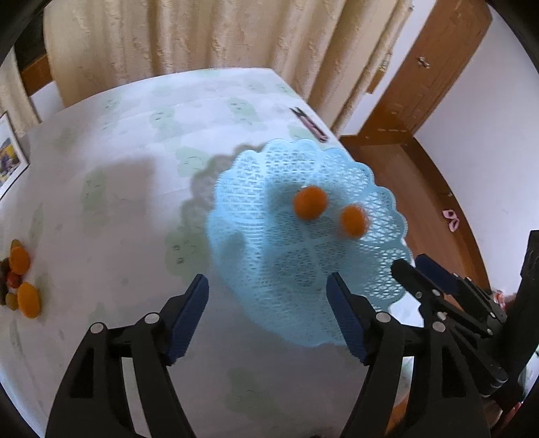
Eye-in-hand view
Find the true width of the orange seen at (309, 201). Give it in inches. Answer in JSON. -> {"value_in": 1.6}
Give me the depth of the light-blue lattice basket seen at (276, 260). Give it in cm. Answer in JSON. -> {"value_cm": 21.0}
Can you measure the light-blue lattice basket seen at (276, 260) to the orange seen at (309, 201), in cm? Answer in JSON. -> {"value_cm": 7.1}
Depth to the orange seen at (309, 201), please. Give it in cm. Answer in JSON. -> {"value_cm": 21.6}
